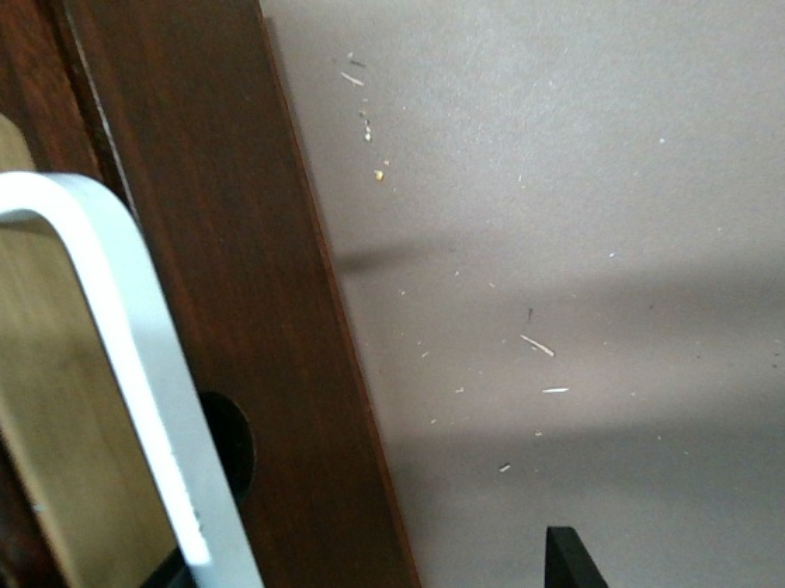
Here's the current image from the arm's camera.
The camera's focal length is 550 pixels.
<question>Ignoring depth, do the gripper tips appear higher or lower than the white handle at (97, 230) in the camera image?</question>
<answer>Lower</answer>
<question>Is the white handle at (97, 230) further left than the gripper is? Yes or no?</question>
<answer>Yes</answer>
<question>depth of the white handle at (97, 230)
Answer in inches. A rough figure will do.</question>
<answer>Approximately 4 inches</answer>
